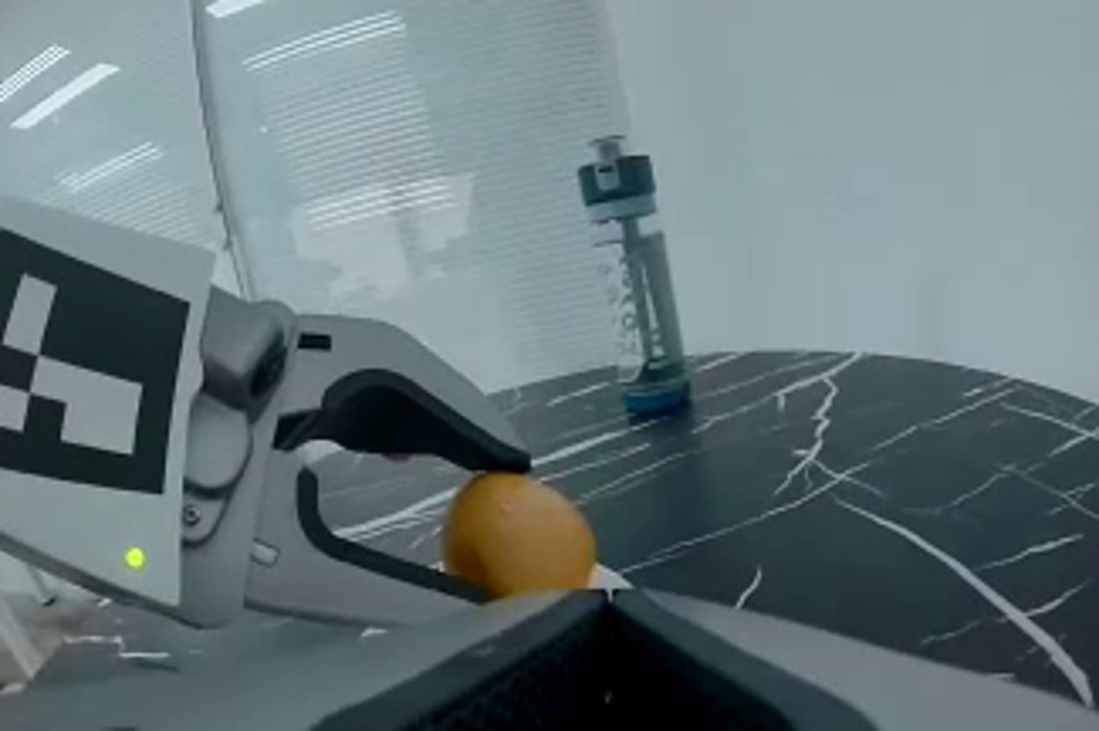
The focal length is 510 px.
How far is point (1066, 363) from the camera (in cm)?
38.7
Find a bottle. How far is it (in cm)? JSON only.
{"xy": [644, 289], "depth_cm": 46.4}
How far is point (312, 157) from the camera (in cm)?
115.9
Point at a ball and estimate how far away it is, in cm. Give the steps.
Position in the image: (519, 539)
Endpoints: (444, 536), (593, 536)
Size in the image = 593 - 444 = 149 px
Actual size ≈ 6.2 cm
Distance from the camera = focal length × actual size / size in the image = 510 × 6.2 / 149 = 21.2 cm
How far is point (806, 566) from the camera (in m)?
0.246
